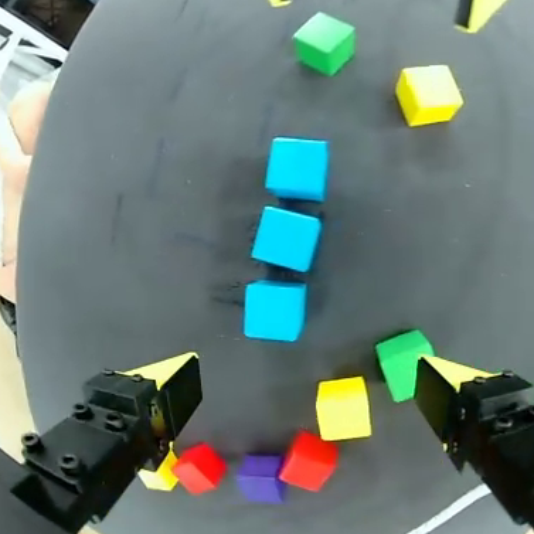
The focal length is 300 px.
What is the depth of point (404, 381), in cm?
15.3
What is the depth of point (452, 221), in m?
0.179
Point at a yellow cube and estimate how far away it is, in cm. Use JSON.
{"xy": [342, 402], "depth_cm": 15.8}
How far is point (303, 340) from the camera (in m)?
0.190
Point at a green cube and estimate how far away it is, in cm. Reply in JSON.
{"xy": [326, 38], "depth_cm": 15.8}
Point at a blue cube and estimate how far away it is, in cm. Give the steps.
Location: (298, 162)
Edge pixels: (267, 165), (327, 171)
Apparent size = sqrt((327 - 267)**2 + (171 - 165)**2) = 60 px
Actual size ~ 3.3 cm
Distance = focal length * actual size / apparent size = 300 * 3.3 / 60 = 16.5 cm
